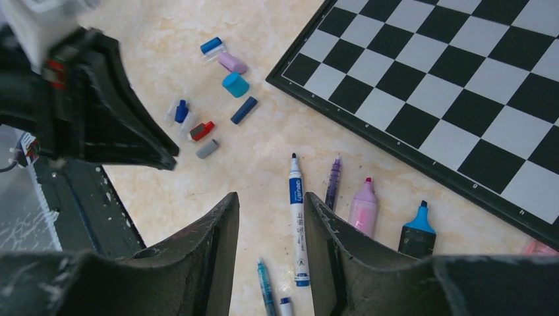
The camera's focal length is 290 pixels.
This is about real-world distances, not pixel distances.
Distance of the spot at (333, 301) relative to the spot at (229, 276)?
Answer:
5.0 centimeters
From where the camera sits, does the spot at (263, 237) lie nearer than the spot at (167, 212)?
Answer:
yep
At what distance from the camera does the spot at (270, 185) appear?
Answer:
33.1 centimeters
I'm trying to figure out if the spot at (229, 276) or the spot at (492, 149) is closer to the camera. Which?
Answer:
the spot at (229, 276)
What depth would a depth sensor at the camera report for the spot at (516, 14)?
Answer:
26.0 centimeters
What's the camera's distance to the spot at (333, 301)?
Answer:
7.3 centimeters
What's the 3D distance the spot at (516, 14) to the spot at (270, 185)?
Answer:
29.1 centimeters
